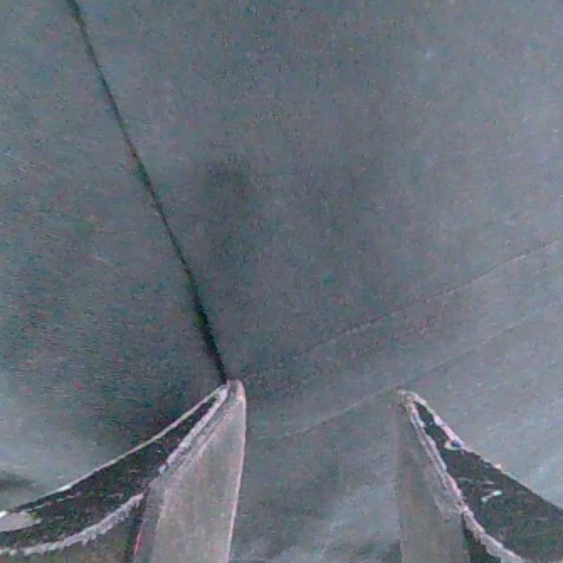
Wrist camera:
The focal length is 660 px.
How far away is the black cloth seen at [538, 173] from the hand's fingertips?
0.085 meters
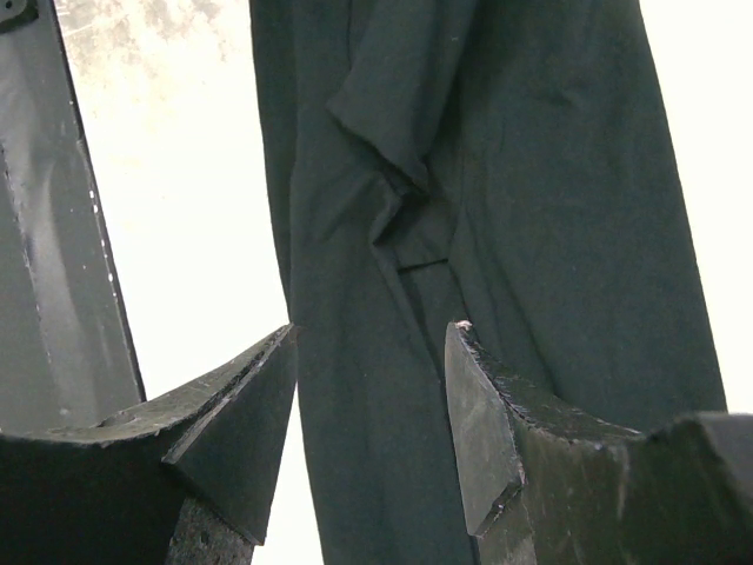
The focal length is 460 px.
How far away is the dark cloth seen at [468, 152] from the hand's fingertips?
0.176 meters
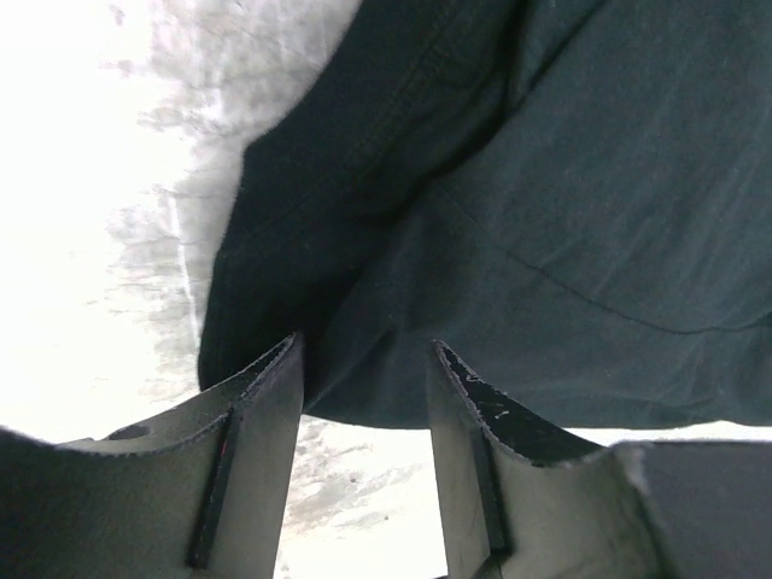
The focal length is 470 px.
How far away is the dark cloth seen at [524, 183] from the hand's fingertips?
0.071 meters
